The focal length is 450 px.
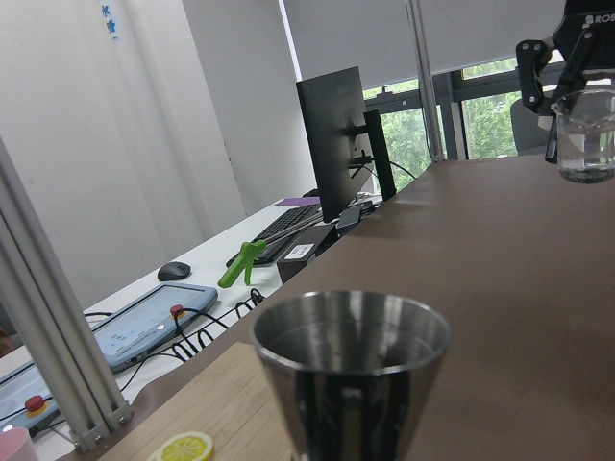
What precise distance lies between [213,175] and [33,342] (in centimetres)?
214.4

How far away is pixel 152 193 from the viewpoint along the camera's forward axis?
109.12 inches

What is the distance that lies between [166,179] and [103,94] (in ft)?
2.028

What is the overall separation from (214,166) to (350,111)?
1.470 m

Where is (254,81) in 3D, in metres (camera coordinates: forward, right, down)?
(2.590, -0.313, -0.881)

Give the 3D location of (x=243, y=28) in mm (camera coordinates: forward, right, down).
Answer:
(2511, -363, -1152)

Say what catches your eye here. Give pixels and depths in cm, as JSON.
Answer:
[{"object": "cup", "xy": [585, 134], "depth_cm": 35.7}]

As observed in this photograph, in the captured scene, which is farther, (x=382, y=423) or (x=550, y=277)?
(x=550, y=277)

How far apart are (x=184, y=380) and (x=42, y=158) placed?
2.199m

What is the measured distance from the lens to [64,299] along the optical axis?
50.0 cm

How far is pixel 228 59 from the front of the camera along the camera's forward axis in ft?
7.965

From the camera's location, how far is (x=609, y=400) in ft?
1.382

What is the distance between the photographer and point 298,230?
1.301 meters

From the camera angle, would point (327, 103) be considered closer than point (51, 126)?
Yes

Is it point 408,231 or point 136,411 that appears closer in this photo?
point 136,411

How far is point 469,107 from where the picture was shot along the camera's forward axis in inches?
110.06

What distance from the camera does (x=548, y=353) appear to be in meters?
0.502

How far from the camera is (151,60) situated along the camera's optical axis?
2.430 metres
